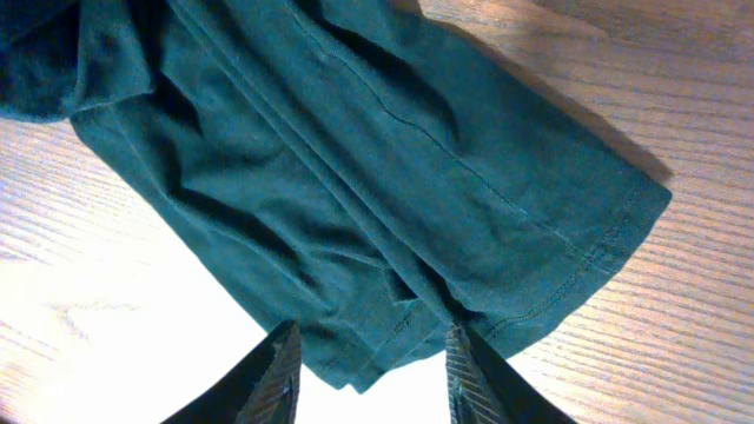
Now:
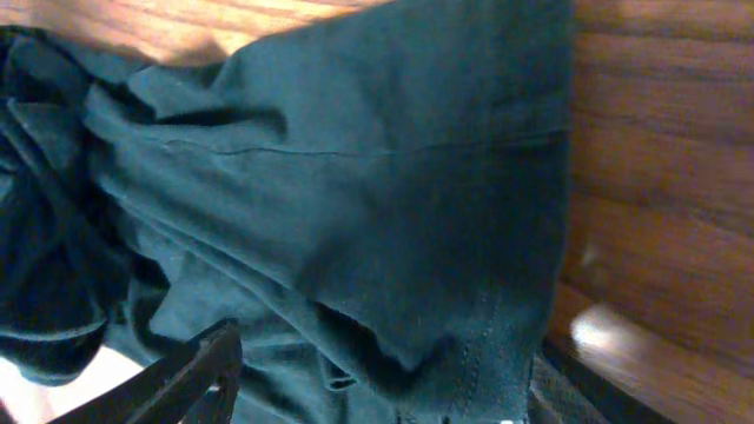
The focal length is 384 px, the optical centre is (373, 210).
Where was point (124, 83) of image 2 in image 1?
out of view
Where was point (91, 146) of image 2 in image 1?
out of view
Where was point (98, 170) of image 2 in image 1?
out of view
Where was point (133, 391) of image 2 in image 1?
on the gripper
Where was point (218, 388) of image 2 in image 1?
on the gripper
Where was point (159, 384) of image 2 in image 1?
on the gripper
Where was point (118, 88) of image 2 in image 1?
out of view
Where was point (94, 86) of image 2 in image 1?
out of view
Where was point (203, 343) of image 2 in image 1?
on the gripper
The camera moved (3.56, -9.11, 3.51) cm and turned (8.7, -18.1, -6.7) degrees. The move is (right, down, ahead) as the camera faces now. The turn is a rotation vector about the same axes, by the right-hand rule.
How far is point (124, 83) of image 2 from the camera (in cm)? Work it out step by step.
Match in image 1: out of view, so can't triangulate
Depth by eye ≈ 16.6 cm
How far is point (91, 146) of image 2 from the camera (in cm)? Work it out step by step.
Match in image 1: out of view, so can't triangulate
Depth by eye ≈ 17.7 cm
